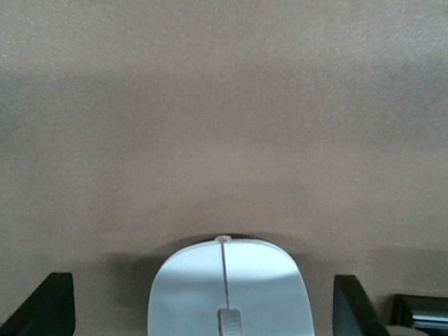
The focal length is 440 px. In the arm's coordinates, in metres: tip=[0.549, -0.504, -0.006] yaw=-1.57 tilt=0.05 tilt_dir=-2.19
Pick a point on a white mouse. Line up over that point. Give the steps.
White mouse: at (228, 328)
Where the gripper would land: (203, 300)
Gap right in the picture ≈ 0.008 m
Gap up in the picture ≈ 0.001 m
Picture right, in the arm's axes = (cos(yaw), sin(yaw)) = (cos(-1.57), sin(-1.57)) = (0.001, -1.000)
Picture up, in the arm's axes = (-sin(yaw), cos(yaw)) = (1.000, 0.001)
Move = gap right × picture right + gap up × picture up = 0.008 × (0.001, -1.000) + 0.001 × (1.000, 0.001) = (0.001, -0.008) m
Goal = tip + move = (0.549, -0.504) + (0.001, -0.008) = (0.550, -0.512) m
Distance to move = √(0.001² + (-0.008)²) = 0.008 m
Lined up before the move (within 0.02 m)? 0.008 < 0.02, so yes
